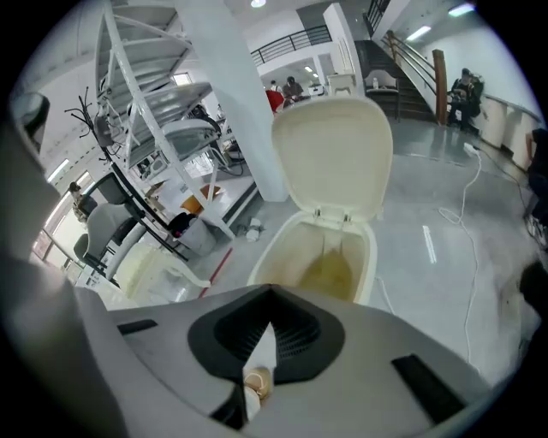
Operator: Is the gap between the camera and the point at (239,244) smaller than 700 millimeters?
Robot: Nope.
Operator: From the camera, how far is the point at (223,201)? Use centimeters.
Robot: The camera is separated from the point at (223,201) by 97.3 centimeters.
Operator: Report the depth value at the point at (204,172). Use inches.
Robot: The point at (204,172) has a depth from the camera of 59.1 inches.
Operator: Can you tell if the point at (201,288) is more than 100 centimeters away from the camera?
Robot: Nope.
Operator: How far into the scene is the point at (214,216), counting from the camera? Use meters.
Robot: Along the camera's viewing axis, the point at (214,216) is 0.753 meters out.
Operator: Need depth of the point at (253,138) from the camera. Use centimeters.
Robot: Seen from the camera, the point at (253,138) lies at a depth of 73.3 centimeters.
